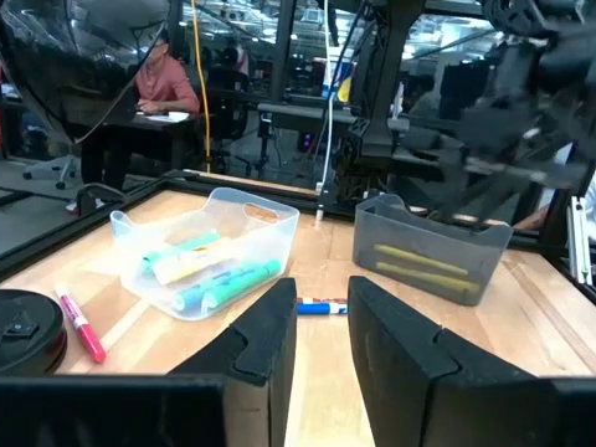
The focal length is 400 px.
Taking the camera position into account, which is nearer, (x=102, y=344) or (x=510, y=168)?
(x=102, y=344)

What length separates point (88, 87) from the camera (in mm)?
253

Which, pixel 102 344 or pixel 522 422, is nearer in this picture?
pixel 522 422

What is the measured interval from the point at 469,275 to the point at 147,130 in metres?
2.02

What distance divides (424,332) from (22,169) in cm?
410.3

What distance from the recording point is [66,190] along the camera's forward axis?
3.05 meters

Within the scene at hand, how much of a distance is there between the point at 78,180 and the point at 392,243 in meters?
3.37

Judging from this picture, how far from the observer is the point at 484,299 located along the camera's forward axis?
1.767 ft

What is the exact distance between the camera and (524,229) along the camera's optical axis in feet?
2.49

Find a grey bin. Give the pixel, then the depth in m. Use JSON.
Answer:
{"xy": [430, 252], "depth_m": 0.519}

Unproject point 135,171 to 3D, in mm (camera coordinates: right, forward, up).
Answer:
(-950, 2321, 302)

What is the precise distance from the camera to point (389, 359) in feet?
0.24

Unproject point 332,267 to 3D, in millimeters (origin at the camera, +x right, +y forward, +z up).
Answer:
(47, 565, -62)

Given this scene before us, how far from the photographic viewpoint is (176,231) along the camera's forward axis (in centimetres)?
55.6

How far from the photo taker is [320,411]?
1.047ft

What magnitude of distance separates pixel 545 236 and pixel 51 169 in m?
3.72

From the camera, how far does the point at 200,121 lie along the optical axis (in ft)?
7.60

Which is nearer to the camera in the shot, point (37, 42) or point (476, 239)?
point (37, 42)
